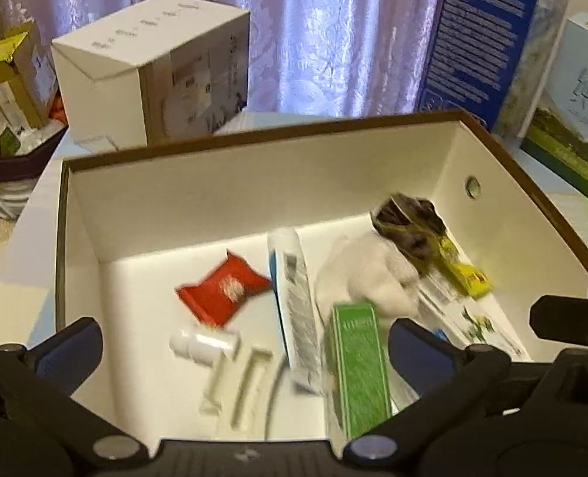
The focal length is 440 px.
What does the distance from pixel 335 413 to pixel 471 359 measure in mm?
183

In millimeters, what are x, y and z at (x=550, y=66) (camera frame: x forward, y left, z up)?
(461, -335, 212)

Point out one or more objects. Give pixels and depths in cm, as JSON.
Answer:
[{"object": "brown cardboard box", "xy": [547, 207], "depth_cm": 29.8}]

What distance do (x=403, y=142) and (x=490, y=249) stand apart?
0.410ft

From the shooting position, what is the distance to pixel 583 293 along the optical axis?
0.272m

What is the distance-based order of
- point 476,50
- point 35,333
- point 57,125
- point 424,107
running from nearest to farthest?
1. point 35,333
2. point 476,50
3. point 424,107
4. point 57,125

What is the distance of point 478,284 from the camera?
14.34 inches

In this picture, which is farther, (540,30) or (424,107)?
(424,107)

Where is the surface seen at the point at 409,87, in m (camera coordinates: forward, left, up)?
(1.374, -0.396, 0.498)

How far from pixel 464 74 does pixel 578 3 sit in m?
0.444

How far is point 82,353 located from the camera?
11.1cm

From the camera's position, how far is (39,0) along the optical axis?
1.088m

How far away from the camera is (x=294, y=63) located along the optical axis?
1.335m

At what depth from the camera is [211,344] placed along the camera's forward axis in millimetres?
294

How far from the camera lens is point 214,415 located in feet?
0.934

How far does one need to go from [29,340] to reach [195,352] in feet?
0.454

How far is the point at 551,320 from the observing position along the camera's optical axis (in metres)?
0.162

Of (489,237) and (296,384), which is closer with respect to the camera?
(296,384)
